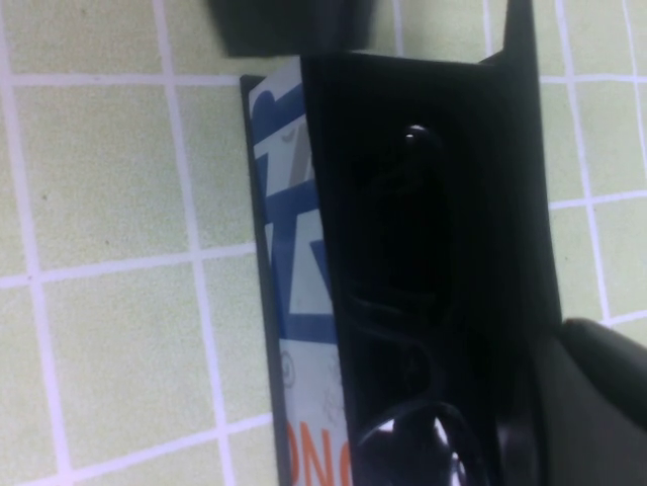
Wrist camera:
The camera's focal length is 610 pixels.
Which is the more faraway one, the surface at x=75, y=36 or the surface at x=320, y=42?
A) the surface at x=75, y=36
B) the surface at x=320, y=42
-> B) the surface at x=320, y=42
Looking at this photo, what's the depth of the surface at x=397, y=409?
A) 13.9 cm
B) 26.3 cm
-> A) 13.9 cm
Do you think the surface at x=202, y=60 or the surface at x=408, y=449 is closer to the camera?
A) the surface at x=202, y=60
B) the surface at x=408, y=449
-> B) the surface at x=408, y=449
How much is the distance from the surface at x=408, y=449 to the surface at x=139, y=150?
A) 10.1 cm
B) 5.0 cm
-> A) 10.1 cm
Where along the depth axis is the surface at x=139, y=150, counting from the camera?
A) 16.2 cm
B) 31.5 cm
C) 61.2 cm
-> A) 16.2 cm
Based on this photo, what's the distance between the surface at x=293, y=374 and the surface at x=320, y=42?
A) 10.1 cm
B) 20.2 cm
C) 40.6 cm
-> A) 10.1 cm
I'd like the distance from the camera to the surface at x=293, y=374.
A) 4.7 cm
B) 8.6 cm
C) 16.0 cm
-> C) 16.0 cm
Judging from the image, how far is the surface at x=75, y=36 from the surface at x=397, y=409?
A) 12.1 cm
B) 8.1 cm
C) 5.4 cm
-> A) 12.1 cm
